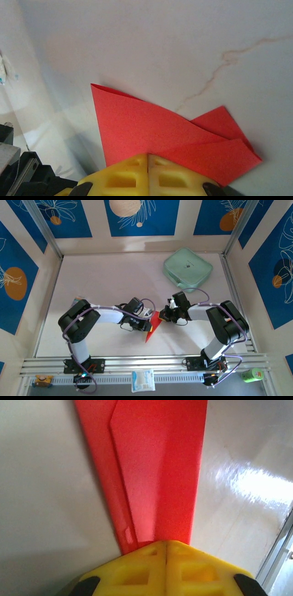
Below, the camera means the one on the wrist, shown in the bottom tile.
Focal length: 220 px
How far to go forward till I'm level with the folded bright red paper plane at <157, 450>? ~0.6 centimeters
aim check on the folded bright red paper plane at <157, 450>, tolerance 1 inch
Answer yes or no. no
